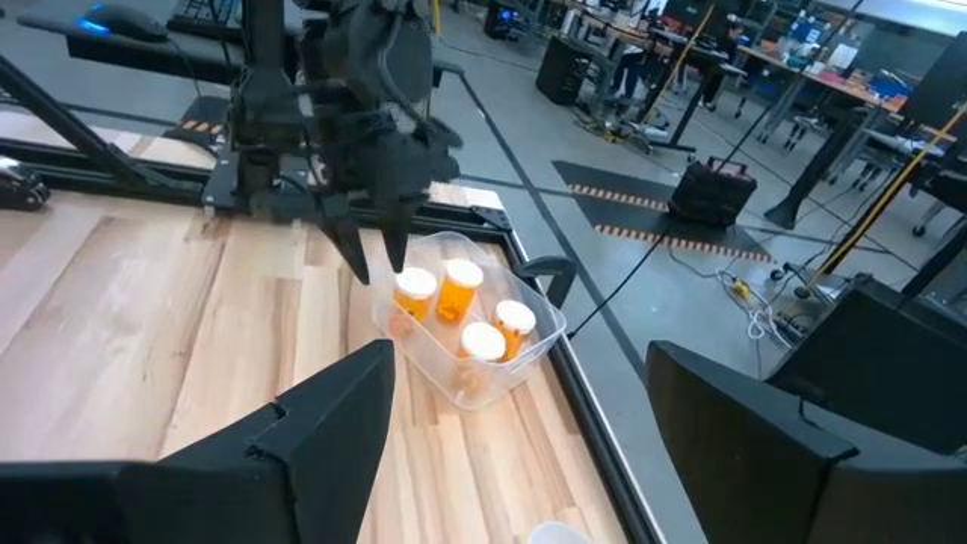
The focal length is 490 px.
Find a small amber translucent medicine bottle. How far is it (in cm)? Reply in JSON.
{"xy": [461, 272], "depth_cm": 57.3}
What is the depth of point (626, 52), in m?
4.749
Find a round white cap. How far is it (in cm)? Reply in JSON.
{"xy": [481, 339], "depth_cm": 49.3}
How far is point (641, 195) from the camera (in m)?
3.560
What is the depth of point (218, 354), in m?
0.468
